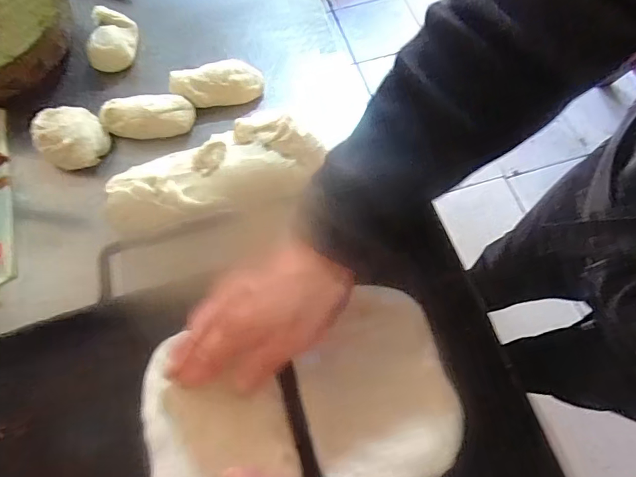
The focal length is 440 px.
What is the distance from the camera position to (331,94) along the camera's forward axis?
1.80m

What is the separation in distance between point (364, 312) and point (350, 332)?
0.02m

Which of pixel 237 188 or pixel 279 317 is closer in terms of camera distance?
pixel 279 317

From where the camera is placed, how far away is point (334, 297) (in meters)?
0.29

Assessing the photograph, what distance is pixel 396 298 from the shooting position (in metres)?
0.39

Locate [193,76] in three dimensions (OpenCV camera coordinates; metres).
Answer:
(-0.158, -0.205, 0.547)

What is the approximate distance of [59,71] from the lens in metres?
0.62

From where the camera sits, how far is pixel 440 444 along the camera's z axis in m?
0.34

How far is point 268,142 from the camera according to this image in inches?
19.79

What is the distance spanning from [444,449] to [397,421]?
39 millimetres

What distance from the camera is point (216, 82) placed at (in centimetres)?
55.1

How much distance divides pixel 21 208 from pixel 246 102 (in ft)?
1.11

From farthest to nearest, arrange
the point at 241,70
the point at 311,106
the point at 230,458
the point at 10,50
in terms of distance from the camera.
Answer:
1. the point at 311,106
2. the point at 10,50
3. the point at 241,70
4. the point at 230,458

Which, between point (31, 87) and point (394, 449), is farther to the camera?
point (31, 87)

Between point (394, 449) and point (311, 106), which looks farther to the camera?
point (311, 106)

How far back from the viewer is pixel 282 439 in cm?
35.7

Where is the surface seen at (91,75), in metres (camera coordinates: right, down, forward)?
(-0.345, -0.248, 0.654)

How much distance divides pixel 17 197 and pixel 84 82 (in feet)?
0.66

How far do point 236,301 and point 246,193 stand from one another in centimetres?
21.2

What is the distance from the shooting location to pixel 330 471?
1.129ft

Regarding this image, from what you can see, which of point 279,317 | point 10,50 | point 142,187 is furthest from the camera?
point 10,50

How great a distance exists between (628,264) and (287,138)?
1.111ft

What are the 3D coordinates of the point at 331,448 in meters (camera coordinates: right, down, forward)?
(0.010, 0.160, 0.350)
